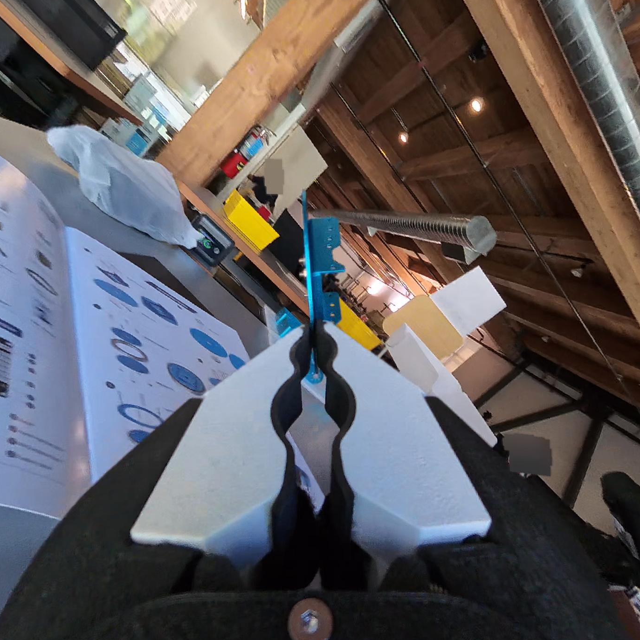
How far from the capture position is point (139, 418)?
0.677 feet

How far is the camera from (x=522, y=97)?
289.5cm

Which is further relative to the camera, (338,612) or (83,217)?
(83,217)

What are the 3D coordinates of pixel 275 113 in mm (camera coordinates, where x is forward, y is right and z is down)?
(4720, -527, -2367)

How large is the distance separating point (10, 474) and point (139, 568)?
99 mm

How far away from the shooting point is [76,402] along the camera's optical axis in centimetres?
17.8

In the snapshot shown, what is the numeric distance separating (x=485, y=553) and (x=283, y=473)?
0.125 feet

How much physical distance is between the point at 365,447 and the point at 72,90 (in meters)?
1.807

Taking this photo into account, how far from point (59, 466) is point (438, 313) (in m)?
1.591

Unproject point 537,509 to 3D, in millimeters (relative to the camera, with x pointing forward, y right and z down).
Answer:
(65, 40, 35)

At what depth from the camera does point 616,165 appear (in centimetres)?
263.5

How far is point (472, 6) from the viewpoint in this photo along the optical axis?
2.711 meters

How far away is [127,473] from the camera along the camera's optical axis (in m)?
0.072

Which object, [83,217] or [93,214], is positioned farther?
[93,214]

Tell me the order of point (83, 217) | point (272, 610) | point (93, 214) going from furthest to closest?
point (93, 214), point (83, 217), point (272, 610)

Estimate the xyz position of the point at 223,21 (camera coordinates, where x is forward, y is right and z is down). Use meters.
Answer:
(3.732, -0.873, -2.650)

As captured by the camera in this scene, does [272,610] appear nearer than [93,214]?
Yes

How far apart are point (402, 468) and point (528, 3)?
339.1 cm

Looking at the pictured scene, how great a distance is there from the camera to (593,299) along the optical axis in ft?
16.499

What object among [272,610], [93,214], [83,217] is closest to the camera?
[272,610]

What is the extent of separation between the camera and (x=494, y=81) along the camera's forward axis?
4.097 m

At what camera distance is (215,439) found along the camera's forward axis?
0.080m

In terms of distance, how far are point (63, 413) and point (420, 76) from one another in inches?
206.85
